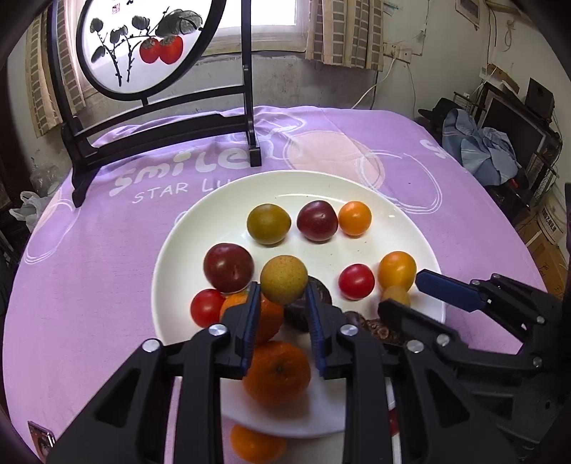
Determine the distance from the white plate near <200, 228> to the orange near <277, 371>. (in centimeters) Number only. 15.1
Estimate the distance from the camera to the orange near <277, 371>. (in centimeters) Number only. 11.0
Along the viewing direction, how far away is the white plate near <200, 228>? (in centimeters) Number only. 20.7
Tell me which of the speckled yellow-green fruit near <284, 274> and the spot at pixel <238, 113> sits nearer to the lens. speckled yellow-green fruit near <284, 274>
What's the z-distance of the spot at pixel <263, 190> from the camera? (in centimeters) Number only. 24.3
